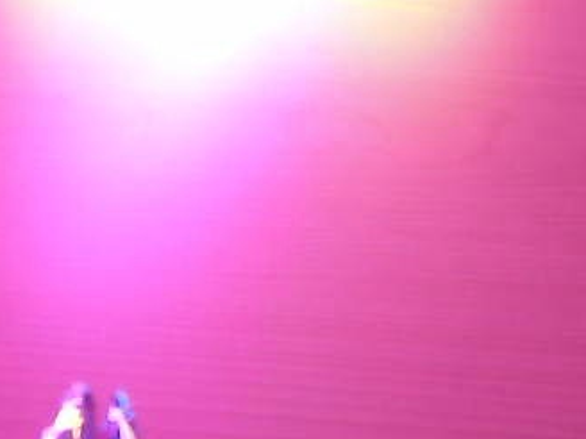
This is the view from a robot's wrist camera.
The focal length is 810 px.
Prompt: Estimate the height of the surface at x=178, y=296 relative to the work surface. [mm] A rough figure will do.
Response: Relative to the work surface, the height of the surface at x=178, y=296 is 0 mm.

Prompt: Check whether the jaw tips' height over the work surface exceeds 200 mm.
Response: No.

